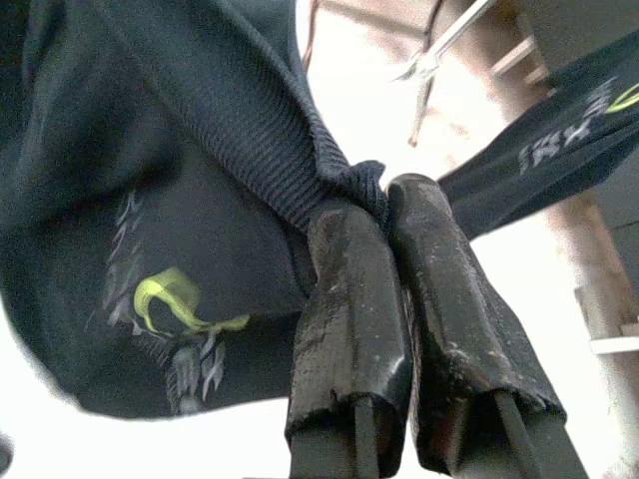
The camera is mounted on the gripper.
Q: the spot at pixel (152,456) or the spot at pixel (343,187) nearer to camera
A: the spot at pixel (343,187)
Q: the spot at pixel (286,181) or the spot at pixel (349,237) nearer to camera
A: the spot at pixel (349,237)
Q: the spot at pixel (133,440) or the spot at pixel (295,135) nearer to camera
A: the spot at pixel (295,135)
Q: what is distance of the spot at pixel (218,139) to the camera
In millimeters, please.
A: 99mm
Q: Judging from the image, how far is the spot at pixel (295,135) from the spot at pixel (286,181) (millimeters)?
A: 11mm
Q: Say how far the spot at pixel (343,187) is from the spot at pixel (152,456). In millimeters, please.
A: 752mm
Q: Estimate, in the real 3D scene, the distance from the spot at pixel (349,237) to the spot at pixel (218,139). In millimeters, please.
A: 47mm
